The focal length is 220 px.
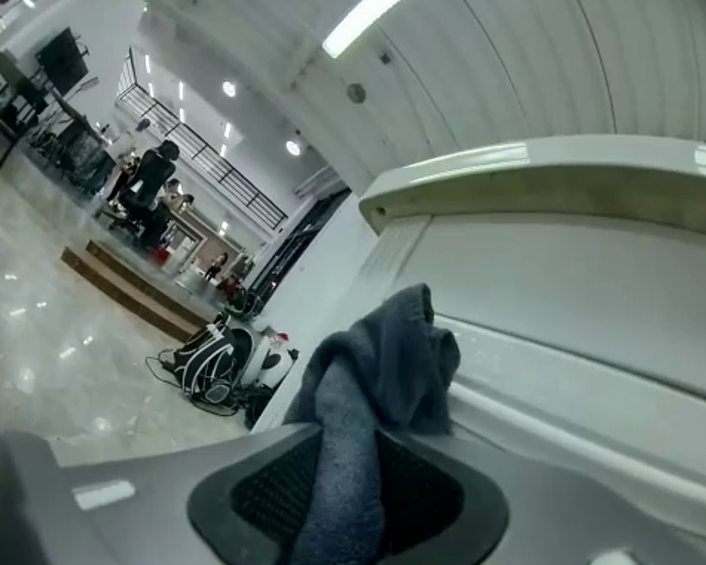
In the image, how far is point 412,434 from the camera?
7.9cm

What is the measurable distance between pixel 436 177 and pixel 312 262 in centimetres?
312.7

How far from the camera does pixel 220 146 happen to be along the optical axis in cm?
460.4

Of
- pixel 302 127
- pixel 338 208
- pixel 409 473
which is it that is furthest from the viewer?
pixel 338 208

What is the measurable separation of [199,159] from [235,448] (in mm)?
6562

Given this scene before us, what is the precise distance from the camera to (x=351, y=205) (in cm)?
370.6

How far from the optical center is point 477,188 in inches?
5.53

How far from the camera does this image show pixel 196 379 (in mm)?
842

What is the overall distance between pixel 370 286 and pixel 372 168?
121.04 inches

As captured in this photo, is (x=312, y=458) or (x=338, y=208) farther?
(x=338, y=208)

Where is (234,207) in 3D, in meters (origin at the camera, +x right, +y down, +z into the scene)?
(-3.078, -2.027, 5.417)

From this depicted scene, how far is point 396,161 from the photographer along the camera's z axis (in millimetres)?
2545

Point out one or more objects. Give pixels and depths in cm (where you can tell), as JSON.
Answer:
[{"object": "door panel", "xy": [616, 342]}, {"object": "cloth", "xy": [363, 388], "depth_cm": 9.7}]

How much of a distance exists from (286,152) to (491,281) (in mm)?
6543

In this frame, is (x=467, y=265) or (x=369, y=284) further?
(x=369, y=284)

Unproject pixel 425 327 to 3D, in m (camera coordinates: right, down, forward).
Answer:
(0.033, 0.020, 0.096)

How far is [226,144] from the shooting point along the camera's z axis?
464.5 cm

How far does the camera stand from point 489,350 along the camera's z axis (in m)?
0.09
